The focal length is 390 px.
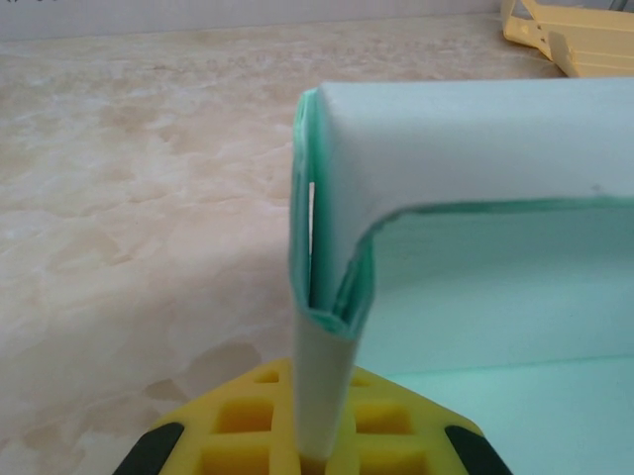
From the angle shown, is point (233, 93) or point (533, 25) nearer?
point (233, 93)

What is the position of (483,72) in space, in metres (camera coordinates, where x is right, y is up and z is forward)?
(0.161, 0.156, 0.359)

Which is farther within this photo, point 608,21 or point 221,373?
point 608,21

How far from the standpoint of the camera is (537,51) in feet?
1.336

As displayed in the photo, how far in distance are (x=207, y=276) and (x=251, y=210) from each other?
48 millimetres

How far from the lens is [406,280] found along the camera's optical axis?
0.072 meters

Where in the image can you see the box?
(327, 297)

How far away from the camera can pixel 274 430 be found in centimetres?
6.2

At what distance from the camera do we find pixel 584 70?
365 mm

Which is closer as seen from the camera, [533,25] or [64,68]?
[64,68]

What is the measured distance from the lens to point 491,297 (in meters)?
0.079

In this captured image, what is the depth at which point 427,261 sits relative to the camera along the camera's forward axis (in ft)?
0.225

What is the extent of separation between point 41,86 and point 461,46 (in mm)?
403

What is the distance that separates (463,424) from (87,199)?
209 mm

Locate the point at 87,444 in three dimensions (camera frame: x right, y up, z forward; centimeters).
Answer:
(-6.8, -6.3, 11.8)

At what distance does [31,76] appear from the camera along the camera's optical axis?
326 millimetres

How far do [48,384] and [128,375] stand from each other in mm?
27

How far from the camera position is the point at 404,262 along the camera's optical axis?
68mm
